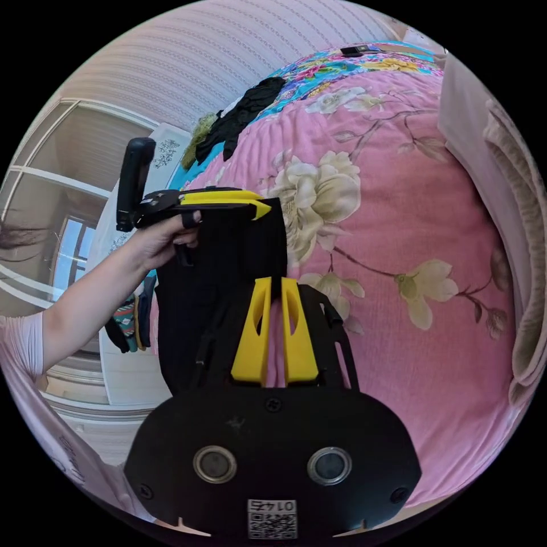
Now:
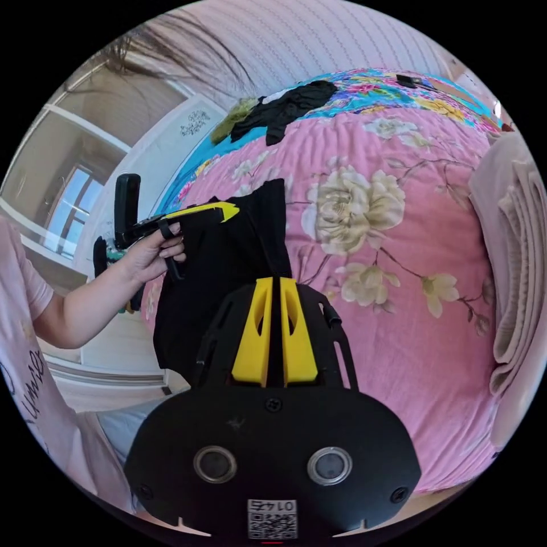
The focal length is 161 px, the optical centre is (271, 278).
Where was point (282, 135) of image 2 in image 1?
[235, 146]
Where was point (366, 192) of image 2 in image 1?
[312, 180]
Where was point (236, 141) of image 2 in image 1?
[202, 163]
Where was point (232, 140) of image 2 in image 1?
[199, 163]
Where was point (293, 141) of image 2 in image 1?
[243, 149]
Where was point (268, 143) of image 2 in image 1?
[224, 158]
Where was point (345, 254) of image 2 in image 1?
[297, 266]
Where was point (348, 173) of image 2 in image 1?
[293, 166]
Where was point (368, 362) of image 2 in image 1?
hidden
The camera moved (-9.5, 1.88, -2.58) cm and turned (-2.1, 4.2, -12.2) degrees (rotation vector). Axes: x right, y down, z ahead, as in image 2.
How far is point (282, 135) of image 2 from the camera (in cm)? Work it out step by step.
Match in image 1: (235, 146)
Lens distortion: too large to triangulate
Depth by eye ≈ 44.1 cm
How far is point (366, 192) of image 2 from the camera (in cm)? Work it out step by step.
Match in image 1: (312, 180)
Lens distortion: too large to triangulate
Depth by eye ≈ 24.2 cm
